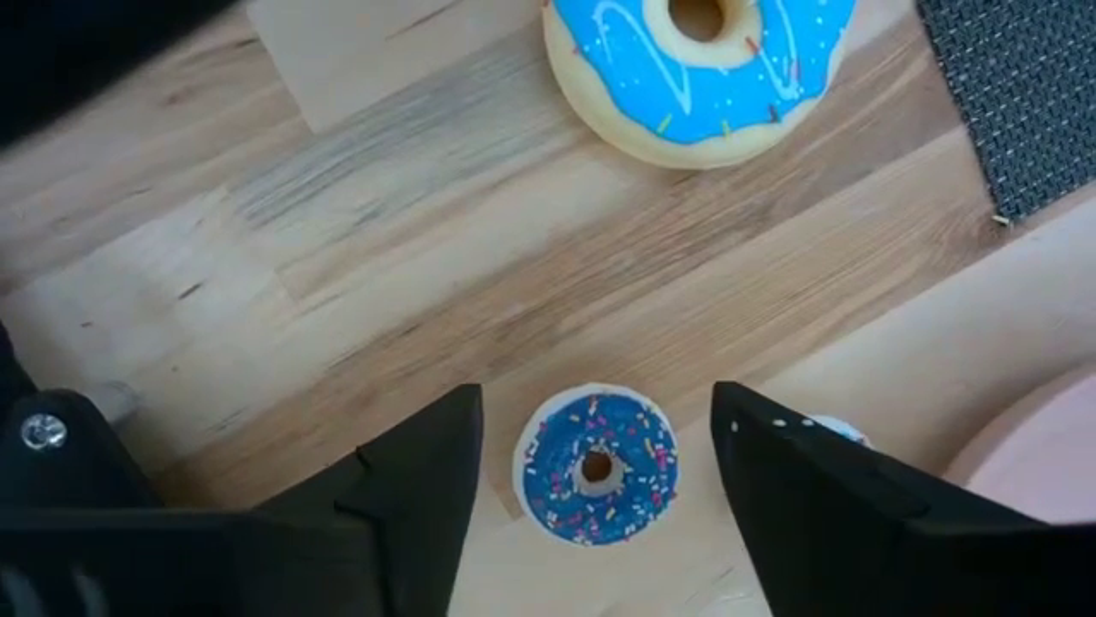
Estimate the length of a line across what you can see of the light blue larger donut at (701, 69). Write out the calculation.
True size ≈ 7.3 cm
Edges: (559, 84), (829, 84)
Apparent size = 829 - 559 = 270 px
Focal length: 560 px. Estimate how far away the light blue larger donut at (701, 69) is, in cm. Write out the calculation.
Distance = focal length · true size / apparent size = 560 · 7.3 / 270 = 15.1 cm
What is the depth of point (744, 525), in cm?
9.3
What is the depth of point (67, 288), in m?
0.155
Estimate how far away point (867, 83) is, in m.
0.180
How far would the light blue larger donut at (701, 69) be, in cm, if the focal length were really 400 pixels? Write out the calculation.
Distance = focal length · true size / apparent size = 400 · 7.3 / 270 = 10.8 cm
